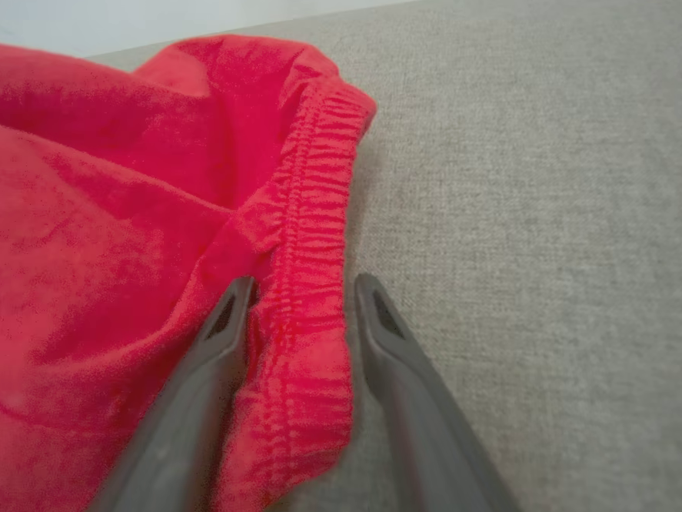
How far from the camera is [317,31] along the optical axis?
8.73 inches

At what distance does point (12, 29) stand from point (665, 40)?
2.437ft

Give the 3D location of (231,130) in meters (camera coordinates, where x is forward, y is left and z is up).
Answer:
(0.145, 0.042, 0.048)

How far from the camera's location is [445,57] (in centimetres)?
17.9

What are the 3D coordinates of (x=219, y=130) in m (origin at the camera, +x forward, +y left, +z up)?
(0.143, 0.046, 0.047)

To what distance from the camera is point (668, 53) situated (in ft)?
0.480

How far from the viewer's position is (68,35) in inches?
20.44

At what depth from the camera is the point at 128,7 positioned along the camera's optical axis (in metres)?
0.489

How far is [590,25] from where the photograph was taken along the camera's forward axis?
171 mm

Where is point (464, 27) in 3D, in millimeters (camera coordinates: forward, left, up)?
(194, -60, 112)

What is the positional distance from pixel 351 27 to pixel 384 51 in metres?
0.040

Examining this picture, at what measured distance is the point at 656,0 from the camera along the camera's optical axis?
0.568ft

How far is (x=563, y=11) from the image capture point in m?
0.184

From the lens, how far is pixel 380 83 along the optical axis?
6.89 inches
